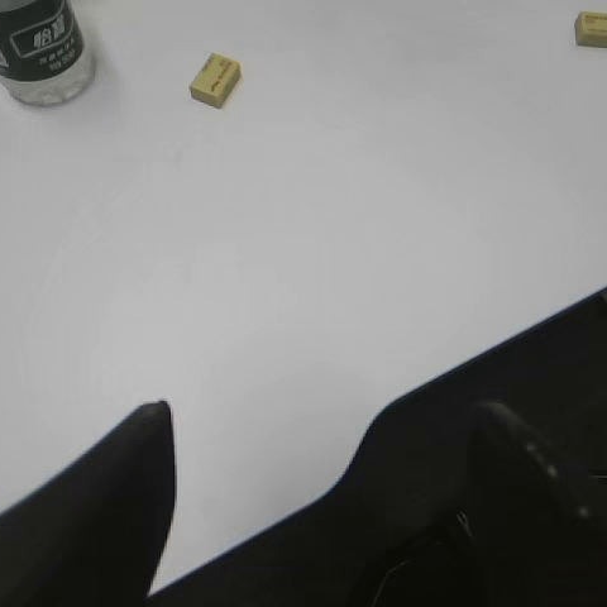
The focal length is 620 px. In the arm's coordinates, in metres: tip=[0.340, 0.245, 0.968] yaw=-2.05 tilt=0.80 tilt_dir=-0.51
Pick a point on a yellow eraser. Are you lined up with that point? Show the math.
Yellow eraser: pixel (219, 75)
Going straight down, the gripper lands at: (297, 526)
Offset right in the image: about -0.054 m
Offset up in the image: about 0.271 m
Image right, in the arm's axes = (cos(yaw), sin(yaw)) = (cos(-2.05), sin(-2.05)) = (-0.461, -0.887)
Image up, in the arm's axes = (-sin(yaw), cos(yaw)) = (0.887, -0.461)
Move = offset right * image right + offset up * image up = -0.054 * (-0.461, -0.887) + 0.271 * (0.887, -0.461) = (0.265, -0.077) m
Target = tip + move = (0.340, 0.245) + (0.265, -0.077) = (0.605, 0.168) m
Length of the move = sqrt(0.265^2 + (-0.077)^2) = 0.276 m
Lined up (within 0.02 m)? 0.276 >= 0.02, so no
